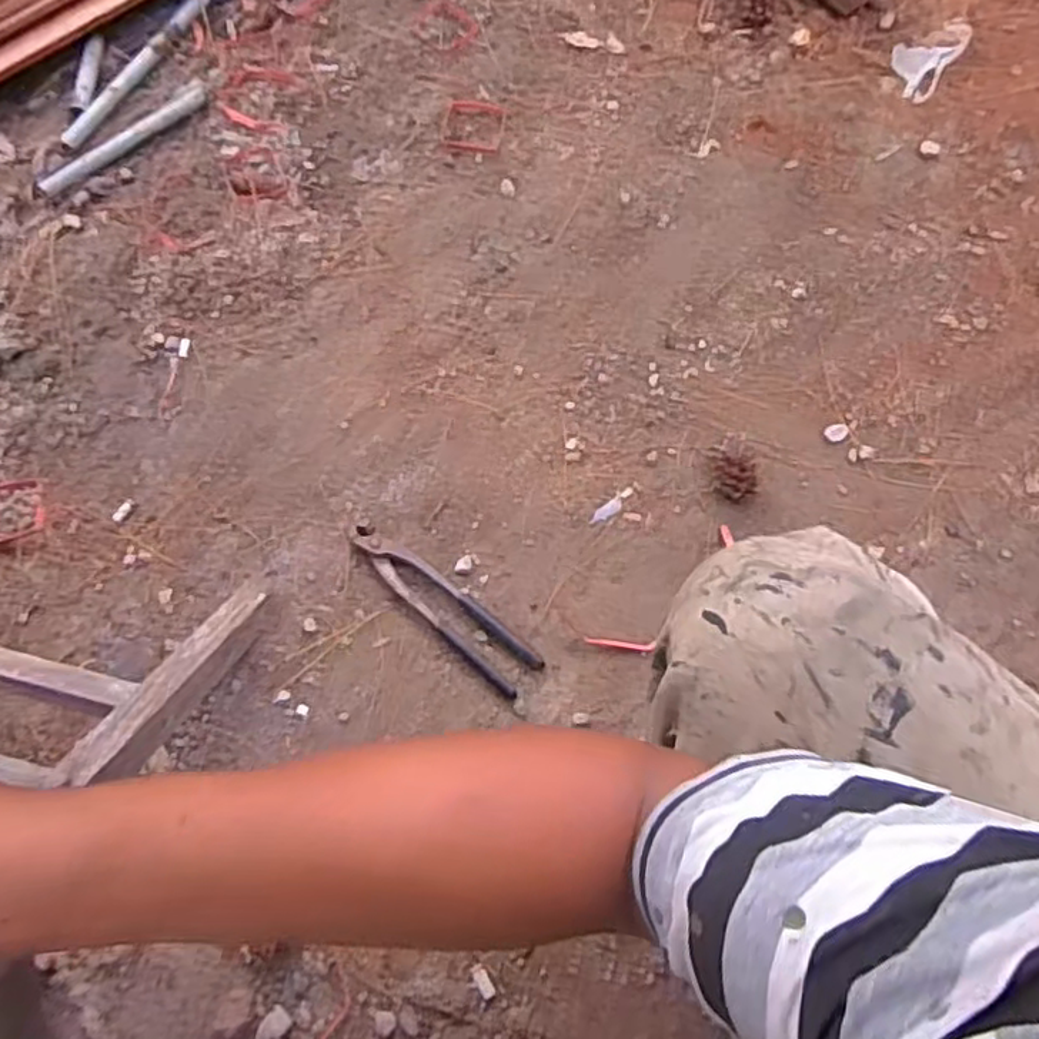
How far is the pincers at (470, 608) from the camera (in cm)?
80.1
